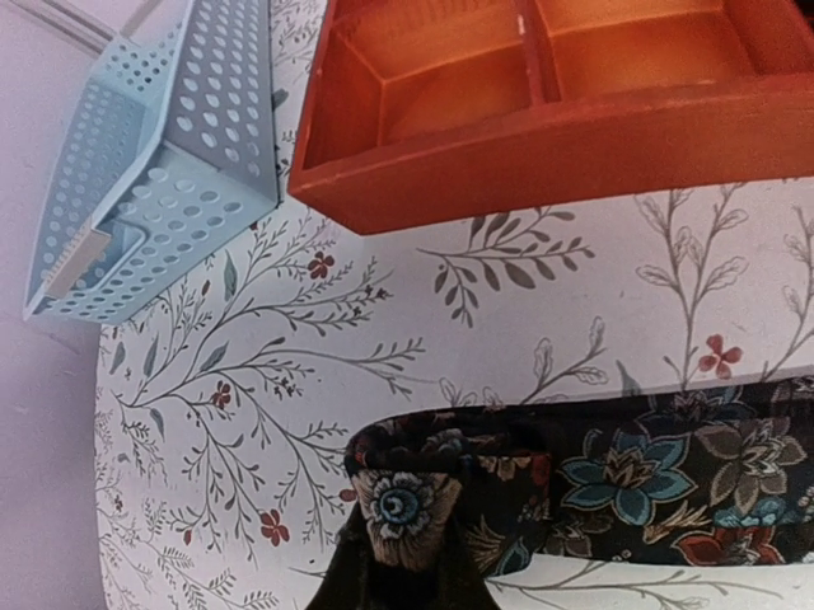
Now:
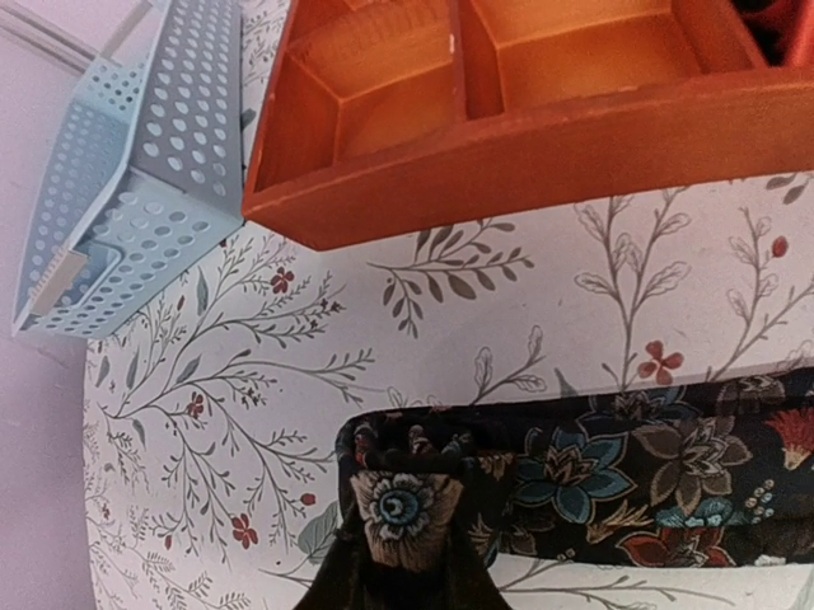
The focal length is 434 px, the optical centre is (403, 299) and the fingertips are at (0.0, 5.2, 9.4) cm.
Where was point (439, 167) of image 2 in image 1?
[511, 150]
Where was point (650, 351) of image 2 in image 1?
[711, 345]
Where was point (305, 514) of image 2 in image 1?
[344, 510]
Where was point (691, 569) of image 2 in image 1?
[742, 567]
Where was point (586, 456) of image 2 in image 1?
[648, 458]
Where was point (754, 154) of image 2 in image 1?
[808, 155]
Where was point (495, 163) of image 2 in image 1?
[568, 149]
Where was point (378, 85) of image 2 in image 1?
[424, 67]
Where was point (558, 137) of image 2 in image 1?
[635, 126]
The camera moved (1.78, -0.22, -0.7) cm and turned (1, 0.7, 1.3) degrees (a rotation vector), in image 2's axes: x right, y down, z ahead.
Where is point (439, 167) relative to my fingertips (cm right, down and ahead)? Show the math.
In image 1: (511, 150)
Lens distortion: too large to triangulate
Estimated depth ≈ 12.5 cm
Right of the camera = (x - centre x) · depth / focal length = (439 - 403) · 12.5 / 434 = 1.0 cm
Down from the camera = (y - centre y) · depth / focal length = (167 - 299) · 12.5 / 434 = -3.8 cm
From the fingertips = (right, down, depth) - fingertips = (1.0, -3.8, 12.5) - (0.0, 5.2, 9.4) = (1.0, -9.0, 3.1) cm
Between the fingers? no
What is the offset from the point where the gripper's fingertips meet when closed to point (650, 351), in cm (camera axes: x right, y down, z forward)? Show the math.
In image 1: (711, 345)
Lens distortion: too large to triangulate
Estimated depth ≈ 12.0 cm
Right of the camera ≈ 7.7 cm
Down from the camera ≈ 1.6 cm
From the fingertips = (right, down, depth) - fingertips = (7.7, 1.6, 12.0) - (0.0, 5.2, 9.4) = (7.7, -3.6, 2.6) cm
Between the fingers? no
